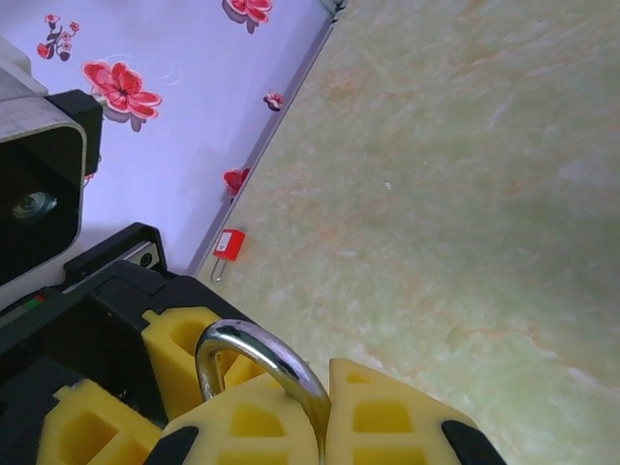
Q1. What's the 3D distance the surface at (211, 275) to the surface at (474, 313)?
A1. Close to 41.8 cm.

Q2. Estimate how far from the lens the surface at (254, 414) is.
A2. Roughly 7.3 cm from the viewpoint.

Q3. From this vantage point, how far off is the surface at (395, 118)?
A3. 45.4 cm, roughly.

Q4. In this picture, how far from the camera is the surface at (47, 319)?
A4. Looks like 10.3 cm.

